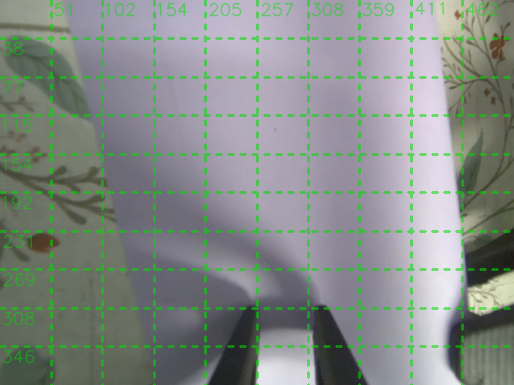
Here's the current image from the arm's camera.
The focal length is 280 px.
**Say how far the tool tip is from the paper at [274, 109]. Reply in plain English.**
Around 0.067 metres, I'd say.

